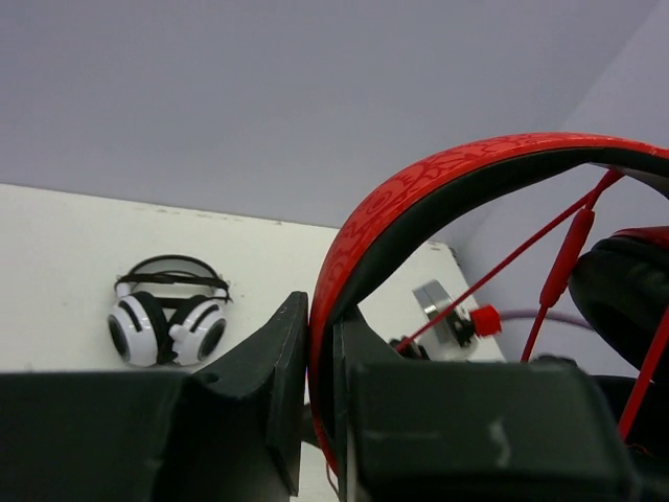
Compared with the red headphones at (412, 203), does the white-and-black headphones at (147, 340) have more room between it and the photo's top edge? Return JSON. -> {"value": "yes"}
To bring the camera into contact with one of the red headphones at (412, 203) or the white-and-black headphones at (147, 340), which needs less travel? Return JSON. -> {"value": "the red headphones"}
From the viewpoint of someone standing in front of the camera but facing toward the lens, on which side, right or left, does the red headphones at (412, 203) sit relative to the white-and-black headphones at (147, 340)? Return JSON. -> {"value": "left"}
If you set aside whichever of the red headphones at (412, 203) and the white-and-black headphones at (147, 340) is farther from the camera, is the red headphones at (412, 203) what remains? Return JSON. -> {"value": "yes"}
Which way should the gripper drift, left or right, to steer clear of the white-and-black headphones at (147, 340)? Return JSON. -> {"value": "right"}
